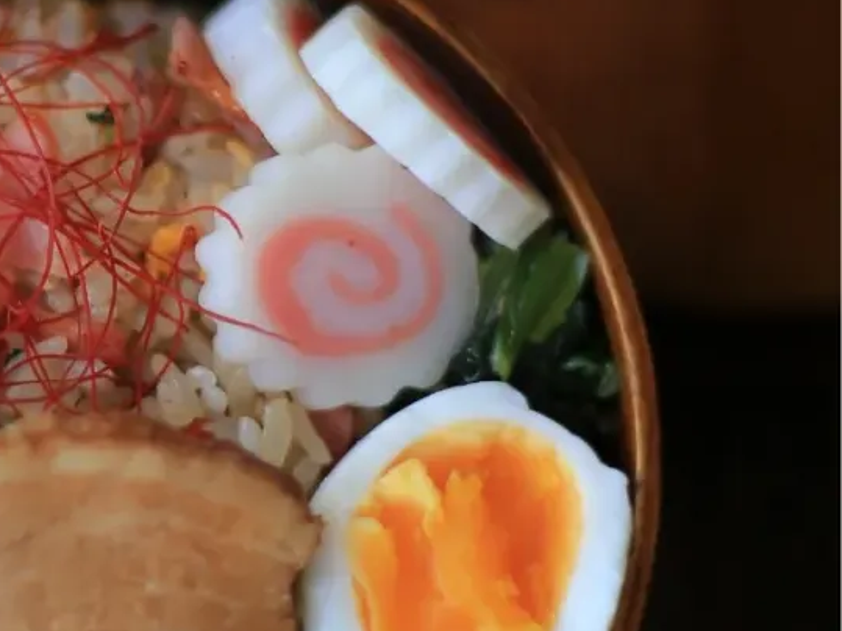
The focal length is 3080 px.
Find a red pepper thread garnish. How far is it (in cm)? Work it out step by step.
Position in the image: (14, 227)
Edges: (0, 16), (19, 406)
Size in the image = √((19 - 0)² + (406 - 16)²) = 390 px
True size ≈ 5.0 cm
Distance from the camera = focal length · true size / size in the image = 3080 · 5.0 / 390 = 39.5 cm
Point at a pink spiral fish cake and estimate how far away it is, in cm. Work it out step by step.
Position in the image: (338, 278)
Edges: (199, 247), (475, 310)
Size in the image = √((475 - 199)² + (310 - 247)²) = 283 px
True size ≈ 3.5 cm
Distance from the camera = focal length · true size / size in the image = 3080 · 3.5 / 283 = 38.1 cm
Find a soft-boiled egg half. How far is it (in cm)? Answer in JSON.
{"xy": [466, 581], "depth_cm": 36.2}
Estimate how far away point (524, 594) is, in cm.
36.5
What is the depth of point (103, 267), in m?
0.392
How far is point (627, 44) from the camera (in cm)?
46.2
